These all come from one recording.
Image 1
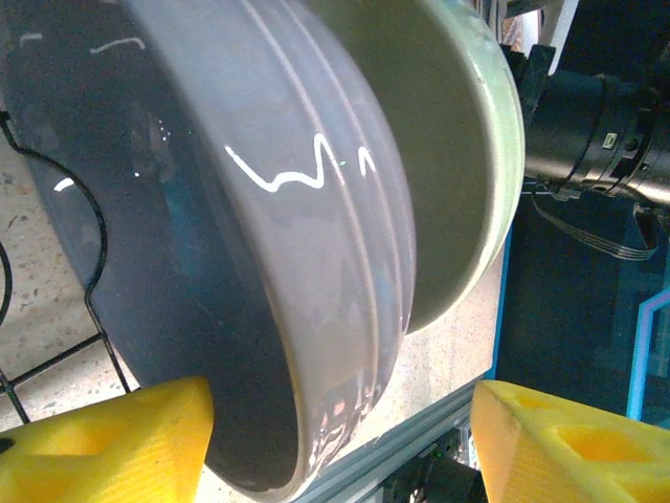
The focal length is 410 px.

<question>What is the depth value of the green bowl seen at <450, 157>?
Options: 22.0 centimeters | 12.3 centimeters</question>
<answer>12.3 centimeters</answer>
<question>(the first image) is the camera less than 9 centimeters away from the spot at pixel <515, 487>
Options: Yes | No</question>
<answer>Yes</answer>
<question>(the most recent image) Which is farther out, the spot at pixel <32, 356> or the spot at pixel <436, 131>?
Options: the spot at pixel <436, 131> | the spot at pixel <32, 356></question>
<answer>the spot at pixel <32, 356></answer>
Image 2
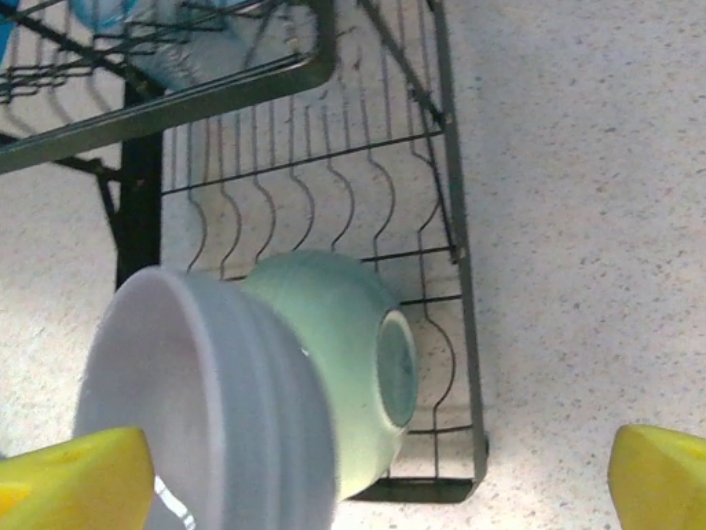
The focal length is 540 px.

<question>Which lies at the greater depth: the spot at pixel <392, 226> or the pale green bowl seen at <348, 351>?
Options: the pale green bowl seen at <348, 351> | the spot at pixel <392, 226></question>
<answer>the spot at pixel <392, 226></answer>
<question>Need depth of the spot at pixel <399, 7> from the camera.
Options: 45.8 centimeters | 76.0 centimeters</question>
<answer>45.8 centimeters</answer>
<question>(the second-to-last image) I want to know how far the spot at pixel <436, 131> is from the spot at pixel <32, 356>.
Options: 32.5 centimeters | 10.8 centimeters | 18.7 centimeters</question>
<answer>18.7 centimeters</answer>
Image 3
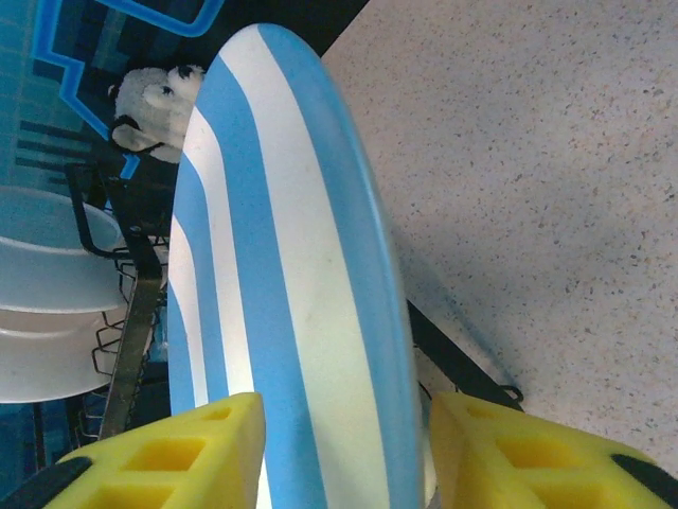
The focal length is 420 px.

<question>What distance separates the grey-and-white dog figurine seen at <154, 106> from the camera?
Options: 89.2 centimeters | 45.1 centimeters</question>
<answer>45.1 centimeters</answer>
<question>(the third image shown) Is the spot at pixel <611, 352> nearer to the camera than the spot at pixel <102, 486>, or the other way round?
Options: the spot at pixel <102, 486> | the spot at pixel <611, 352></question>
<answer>the spot at pixel <102, 486></answer>
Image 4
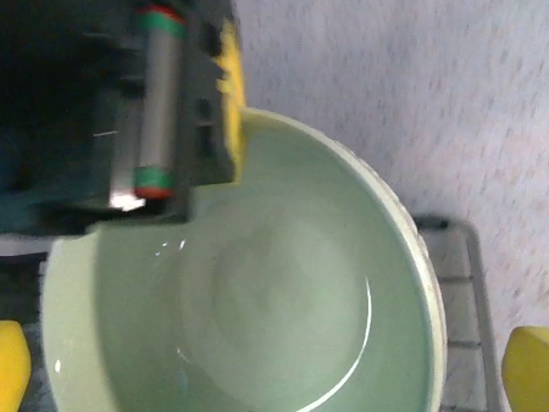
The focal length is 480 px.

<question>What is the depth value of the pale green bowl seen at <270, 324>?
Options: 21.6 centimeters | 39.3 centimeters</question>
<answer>21.6 centimeters</answer>
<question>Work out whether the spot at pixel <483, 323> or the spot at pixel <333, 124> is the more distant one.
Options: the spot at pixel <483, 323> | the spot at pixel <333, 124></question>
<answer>the spot at pixel <333, 124></answer>
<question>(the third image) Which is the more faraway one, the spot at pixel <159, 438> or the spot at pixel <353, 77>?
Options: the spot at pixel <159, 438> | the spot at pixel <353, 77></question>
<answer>the spot at pixel <353, 77></answer>
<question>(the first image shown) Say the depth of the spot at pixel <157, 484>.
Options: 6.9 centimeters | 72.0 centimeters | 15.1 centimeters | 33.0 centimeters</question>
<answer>6.9 centimeters</answer>
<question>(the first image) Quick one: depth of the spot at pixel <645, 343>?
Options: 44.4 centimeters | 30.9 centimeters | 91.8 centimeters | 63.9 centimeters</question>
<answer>63.9 centimeters</answer>
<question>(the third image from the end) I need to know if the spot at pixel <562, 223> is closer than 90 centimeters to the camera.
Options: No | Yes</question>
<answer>Yes</answer>
